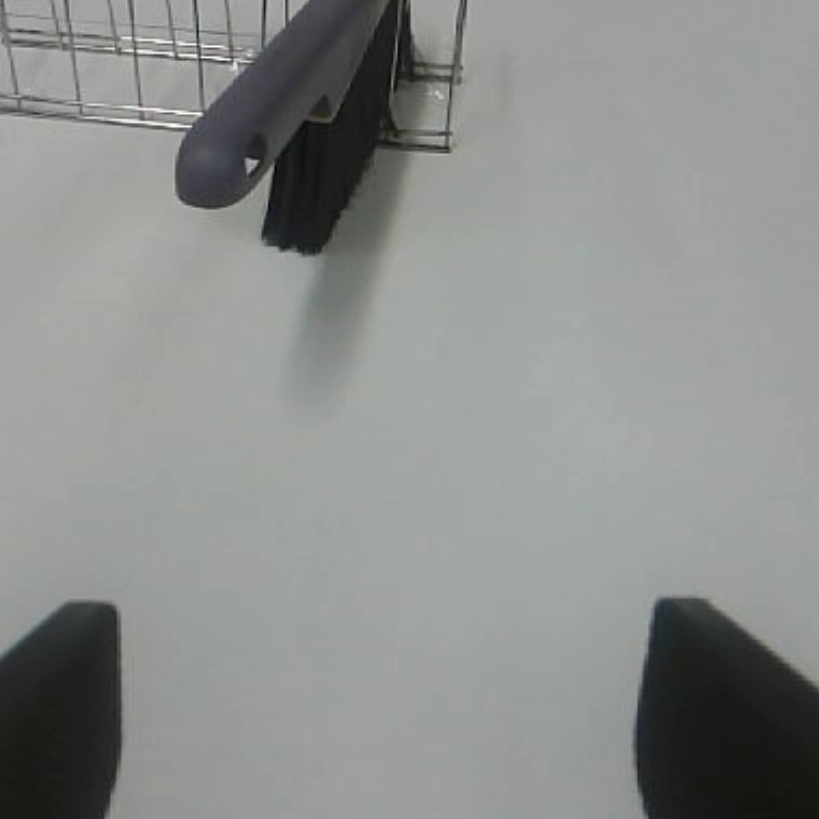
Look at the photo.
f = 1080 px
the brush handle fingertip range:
38.2 centimetres
